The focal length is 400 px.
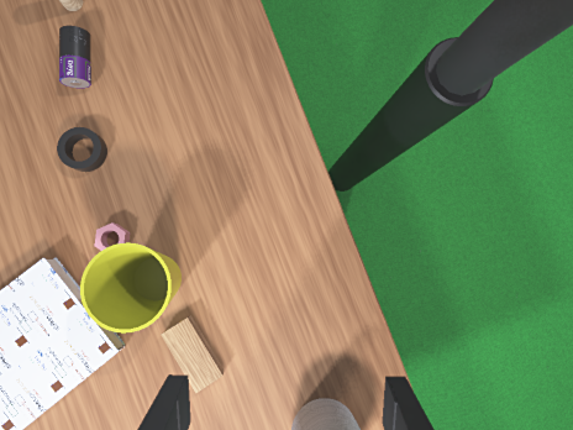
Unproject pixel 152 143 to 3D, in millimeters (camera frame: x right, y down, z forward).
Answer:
(-162, -86, 484)

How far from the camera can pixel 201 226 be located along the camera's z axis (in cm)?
47.9

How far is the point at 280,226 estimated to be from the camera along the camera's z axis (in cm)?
48.5

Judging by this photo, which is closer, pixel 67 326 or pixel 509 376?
pixel 67 326

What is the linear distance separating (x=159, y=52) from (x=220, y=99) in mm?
95

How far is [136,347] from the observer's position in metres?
0.463

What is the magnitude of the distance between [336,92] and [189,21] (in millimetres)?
822

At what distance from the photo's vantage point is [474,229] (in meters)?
1.249

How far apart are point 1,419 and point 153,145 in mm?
336

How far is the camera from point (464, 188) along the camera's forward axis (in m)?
1.258

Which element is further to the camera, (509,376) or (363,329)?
(509,376)

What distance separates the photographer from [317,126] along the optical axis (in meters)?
1.245

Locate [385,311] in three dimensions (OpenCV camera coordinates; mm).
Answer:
(303, 294, 1210)

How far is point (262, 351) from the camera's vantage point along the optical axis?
471mm

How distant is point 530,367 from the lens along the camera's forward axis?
4.011 feet

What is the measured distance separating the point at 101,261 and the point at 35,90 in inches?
9.99

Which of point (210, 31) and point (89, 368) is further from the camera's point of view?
point (210, 31)

